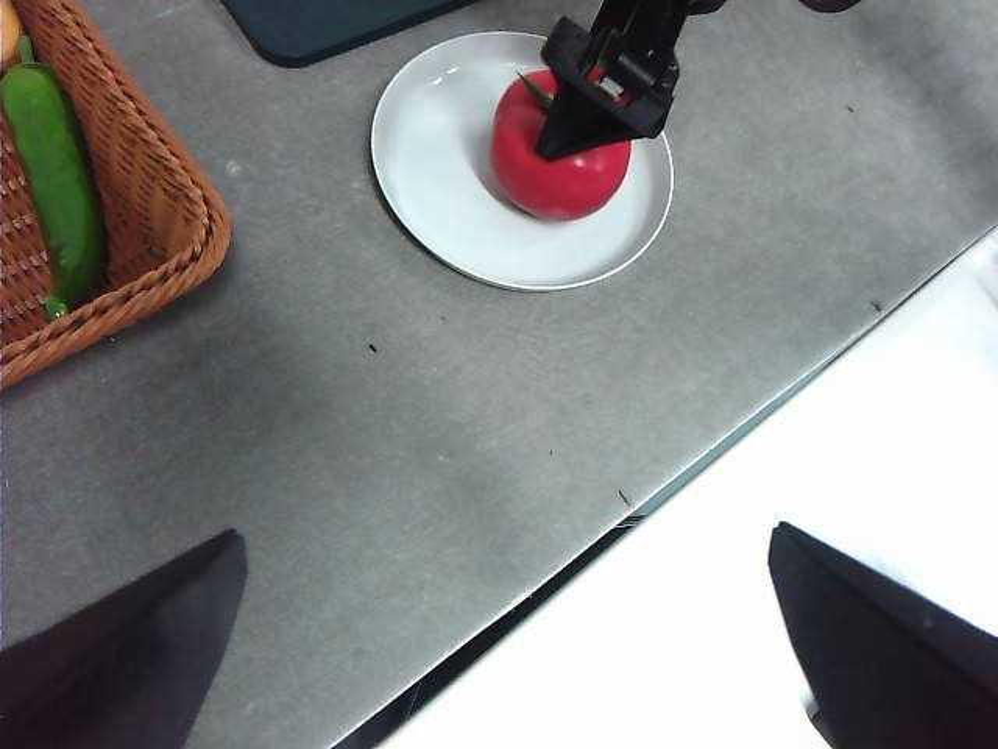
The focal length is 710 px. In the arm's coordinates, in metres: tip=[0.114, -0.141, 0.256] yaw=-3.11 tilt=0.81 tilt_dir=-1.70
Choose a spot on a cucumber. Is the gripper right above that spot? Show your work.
Cucumber: at (55, 164)
Going straight down, the gripper lands at: (433, 648)
Offset right in the image ≈ -0.198 m
Offset up in the image ≈ 0.218 m
Image right, in the arm's axes = (cos(yaw), sin(yaw)) = (cos(-3.11), sin(-3.11)) = (-1.000, -0.032)
Image up, in the arm's axes = (-sin(yaw), cos(yaw)) = (0.032, -1.000)
Move = offset right × image right + offset up × image up = -0.198 × (-1.000, -0.032) + 0.218 × (0.032, -1.000) = (0.205, -0.212) m
Goal = tip + move = (0.114, -0.141) + (0.205, -0.212) = (0.319, -0.353) m
Distance to move = √(0.205² + (-0.212)²) = 0.295 m
Lined up (within 0.02 m)? 0.295 ≥ 0.02, so no
